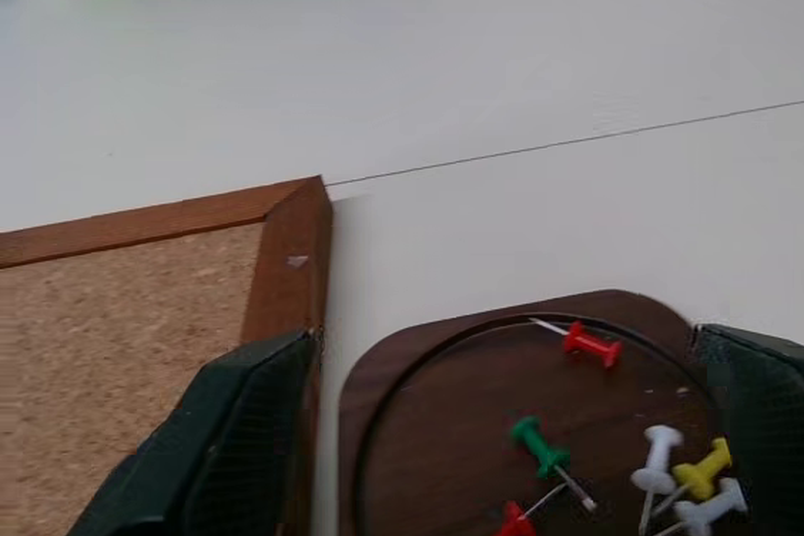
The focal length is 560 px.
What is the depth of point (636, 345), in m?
0.146
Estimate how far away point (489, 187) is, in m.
0.193
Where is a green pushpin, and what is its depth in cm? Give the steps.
Position in the image: (552, 459)
Endpoints: (516, 423), (592, 510)
Apparent size = √((592 − 516)² + (510 − 423)²) = 116 px
Physical size ≈ 2.5 cm
Depth = focal length × physical size / apparent size = 560 × 2.5 / 116 = 12.1 cm
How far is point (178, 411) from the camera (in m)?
0.068
